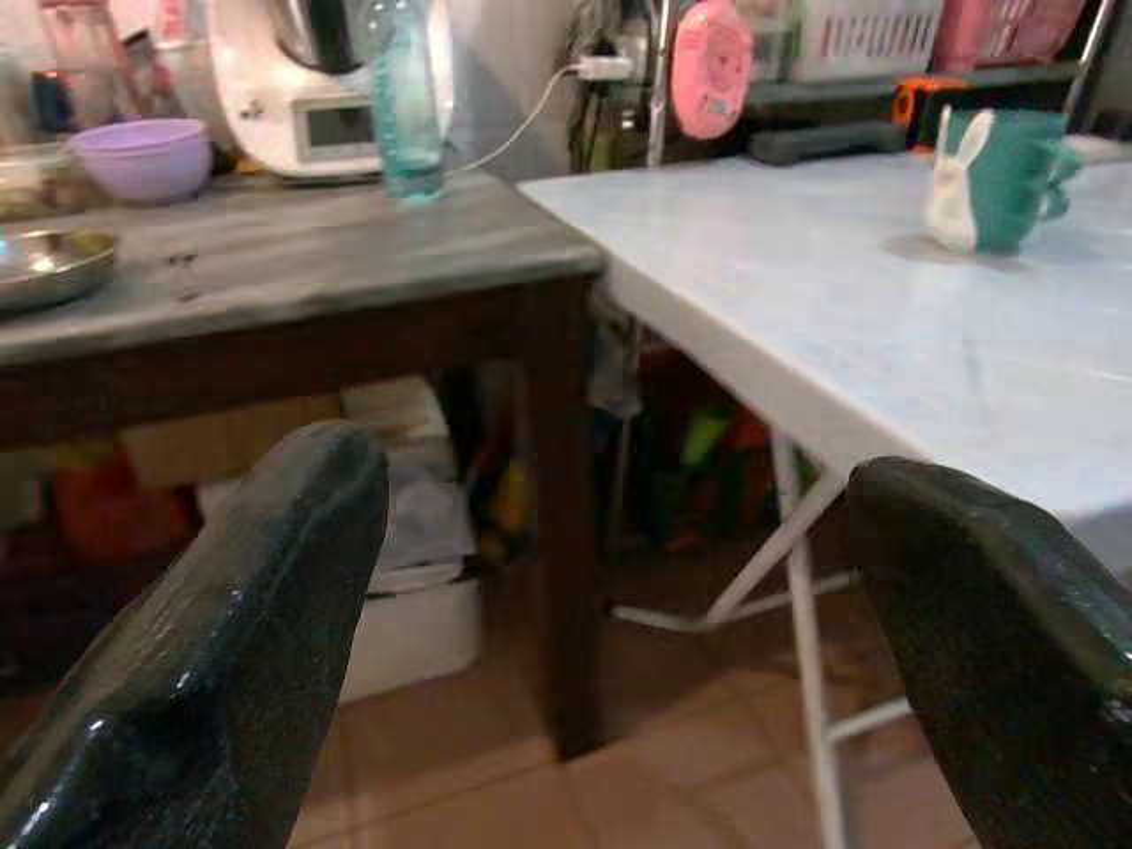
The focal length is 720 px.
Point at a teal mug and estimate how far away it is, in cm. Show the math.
Location: (1003, 163)
Edges: (997, 252), (1013, 110)
Apparent size = √((1013 − 997)² + (252 − 110)²) = 143 px
Actual size ≈ 9.8 cm
Depth = focal length × actual size / apparent size = 720 × 9.8 / 143 = 49.3 cm
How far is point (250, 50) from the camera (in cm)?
87.2
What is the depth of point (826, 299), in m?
0.478
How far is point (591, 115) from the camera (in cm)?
111.0
